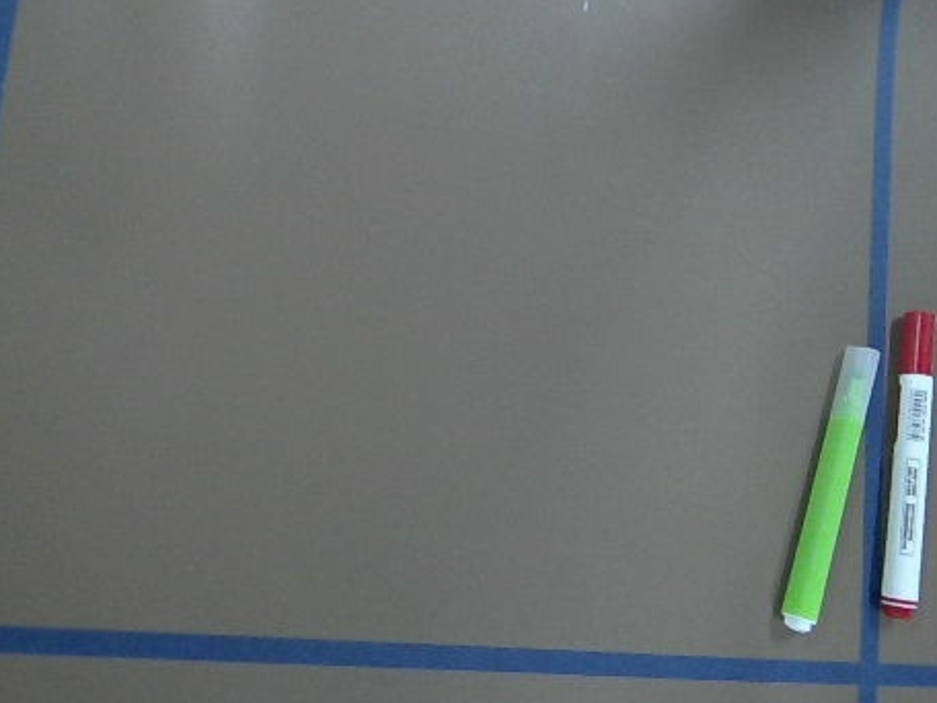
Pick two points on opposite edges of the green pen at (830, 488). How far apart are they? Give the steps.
Real size ≈ 13.3 cm
Edge pixels: (796, 629), (865, 347)
Size in the image = √((865 - 796)² + (629 - 347)²) = 290 px
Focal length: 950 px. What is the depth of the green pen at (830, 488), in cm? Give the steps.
Distance from the camera = focal length × real size / size in the image = 950 × 13.3 / 290 = 43.6 cm
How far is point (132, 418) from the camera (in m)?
0.367
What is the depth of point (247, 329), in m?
0.382
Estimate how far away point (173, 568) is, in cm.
36.5
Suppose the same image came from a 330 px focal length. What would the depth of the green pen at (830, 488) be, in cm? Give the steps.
Distance from the camera = focal length × real size / size in the image = 330 × 13.3 / 290 = 15.1 cm
